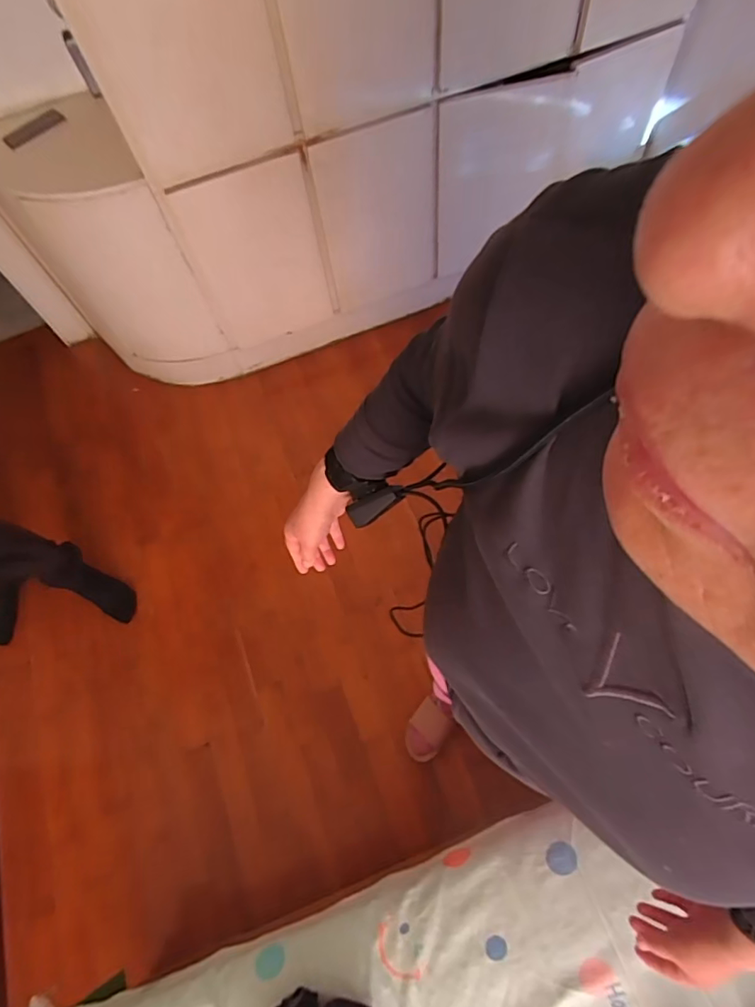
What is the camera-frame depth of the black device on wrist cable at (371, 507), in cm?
63.0
